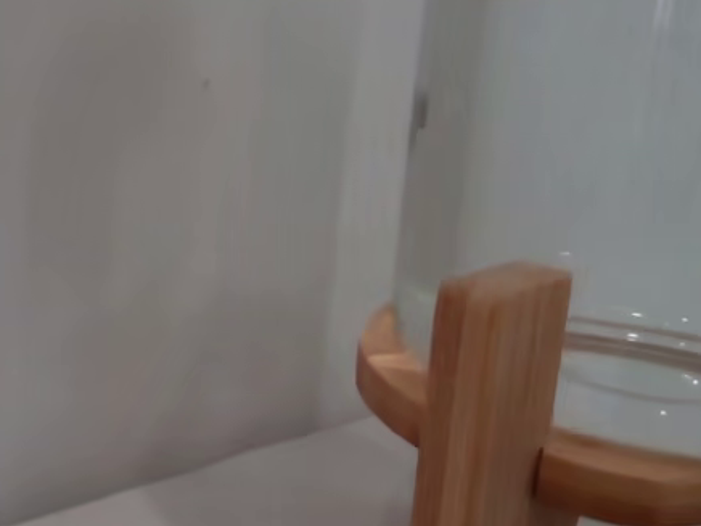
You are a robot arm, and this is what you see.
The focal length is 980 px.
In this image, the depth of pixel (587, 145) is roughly 9.2 inches.
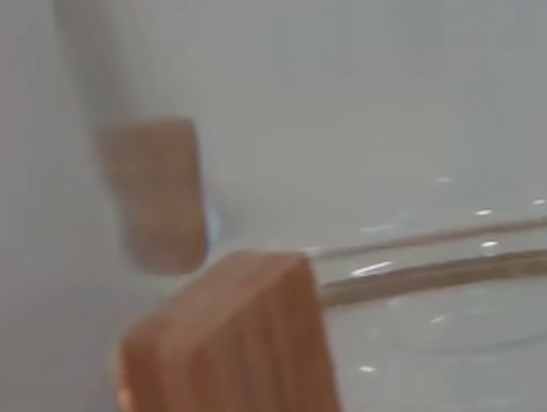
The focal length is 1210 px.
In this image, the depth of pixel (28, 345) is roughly 16.6 inches.
